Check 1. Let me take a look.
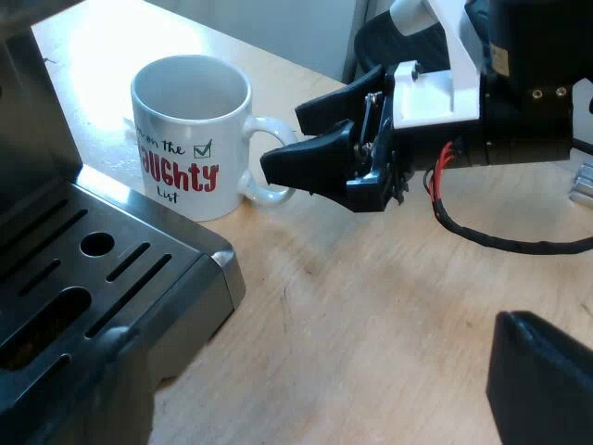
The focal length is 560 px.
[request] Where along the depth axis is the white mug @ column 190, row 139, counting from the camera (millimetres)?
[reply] 364
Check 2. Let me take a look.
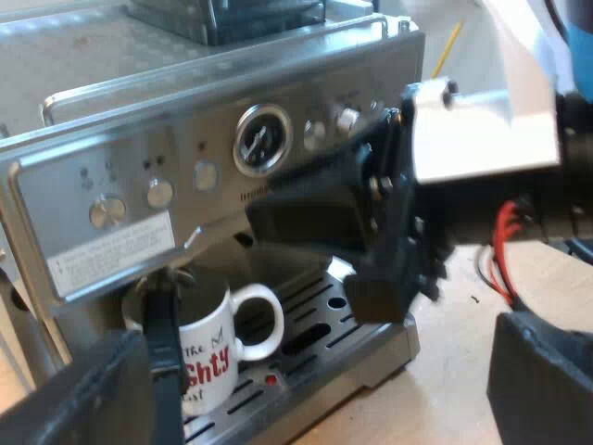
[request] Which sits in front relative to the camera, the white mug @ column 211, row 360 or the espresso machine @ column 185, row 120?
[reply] espresso machine
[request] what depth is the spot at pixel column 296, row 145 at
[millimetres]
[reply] 367
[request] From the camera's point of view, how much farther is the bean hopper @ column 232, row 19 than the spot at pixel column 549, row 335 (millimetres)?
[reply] 267
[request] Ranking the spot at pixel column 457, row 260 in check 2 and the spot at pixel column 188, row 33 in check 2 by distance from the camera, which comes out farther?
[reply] spot at pixel column 457, row 260 in check 2
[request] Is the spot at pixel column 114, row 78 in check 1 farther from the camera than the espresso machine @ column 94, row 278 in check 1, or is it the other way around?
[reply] spot at pixel column 114, row 78 in check 1
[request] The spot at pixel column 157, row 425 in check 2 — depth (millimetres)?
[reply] 281
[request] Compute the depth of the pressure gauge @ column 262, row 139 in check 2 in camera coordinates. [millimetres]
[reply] 347
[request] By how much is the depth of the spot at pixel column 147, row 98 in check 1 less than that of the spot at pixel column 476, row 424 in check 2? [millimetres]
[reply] 120
